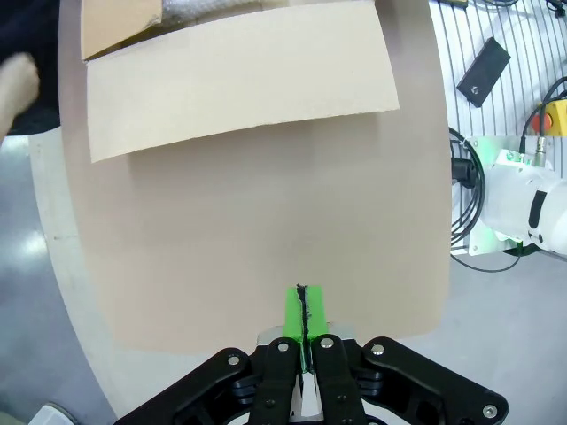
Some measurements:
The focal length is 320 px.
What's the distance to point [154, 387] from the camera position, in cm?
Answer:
The range from the camera to point [154, 387] is 162.1 centimeters.
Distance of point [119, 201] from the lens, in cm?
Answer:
The camera sees point [119, 201] at a depth of 45.2 centimeters.
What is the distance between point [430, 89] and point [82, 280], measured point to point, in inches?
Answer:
A straight line from point [430, 89] to point [82, 280] would be 70.1 inches long.
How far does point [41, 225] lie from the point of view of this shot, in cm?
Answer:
The distance from the camera to point [41, 225] is 144.8 centimeters.
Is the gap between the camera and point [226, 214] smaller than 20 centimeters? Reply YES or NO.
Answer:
NO
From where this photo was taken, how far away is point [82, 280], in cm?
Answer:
From where the picture was taken, point [82, 280] is about 149.5 centimeters away.
